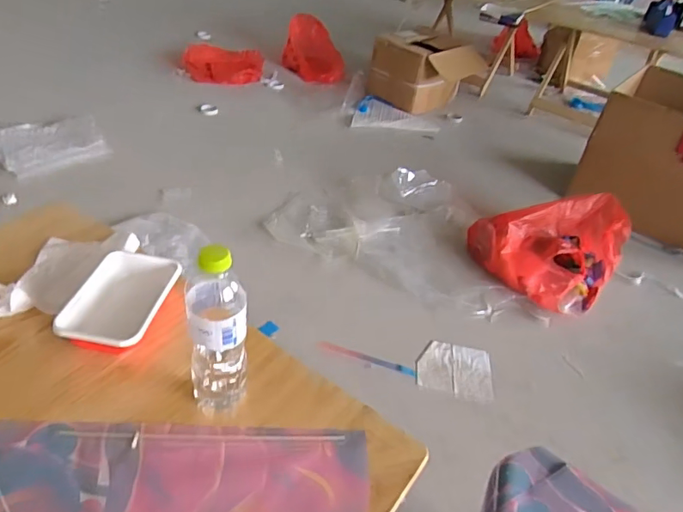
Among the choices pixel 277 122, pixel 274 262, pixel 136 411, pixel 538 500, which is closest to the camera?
pixel 136 411

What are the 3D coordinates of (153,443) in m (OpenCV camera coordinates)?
(-0.219, 0.219, 0.586)

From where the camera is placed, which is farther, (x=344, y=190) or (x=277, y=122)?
(x=277, y=122)

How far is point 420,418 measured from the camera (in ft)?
4.329

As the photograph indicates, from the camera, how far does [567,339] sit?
5.009 feet

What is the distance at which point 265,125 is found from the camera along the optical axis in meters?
2.523

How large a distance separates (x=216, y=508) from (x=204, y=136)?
2.042 meters

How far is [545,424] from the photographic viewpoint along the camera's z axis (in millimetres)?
1388

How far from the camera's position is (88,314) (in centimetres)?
69.3

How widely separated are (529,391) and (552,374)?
0.279 feet

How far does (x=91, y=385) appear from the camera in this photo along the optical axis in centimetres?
65.4

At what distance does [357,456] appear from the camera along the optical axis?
0.618 metres

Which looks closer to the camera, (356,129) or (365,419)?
(365,419)

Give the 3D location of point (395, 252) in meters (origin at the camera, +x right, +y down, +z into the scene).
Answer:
(0.199, -0.015, 1.851)

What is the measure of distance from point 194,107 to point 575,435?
7.382ft

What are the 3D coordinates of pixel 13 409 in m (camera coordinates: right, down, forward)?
(-0.409, 0.191, 0.625)

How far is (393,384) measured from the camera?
1376 millimetres

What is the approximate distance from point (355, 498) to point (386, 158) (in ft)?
6.568

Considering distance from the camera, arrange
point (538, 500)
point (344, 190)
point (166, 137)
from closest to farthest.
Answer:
point (538, 500), point (344, 190), point (166, 137)

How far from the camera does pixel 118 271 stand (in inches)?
29.62

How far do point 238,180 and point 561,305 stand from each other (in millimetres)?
1280

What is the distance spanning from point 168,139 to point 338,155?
778 mm

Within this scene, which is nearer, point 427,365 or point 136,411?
point 136,411
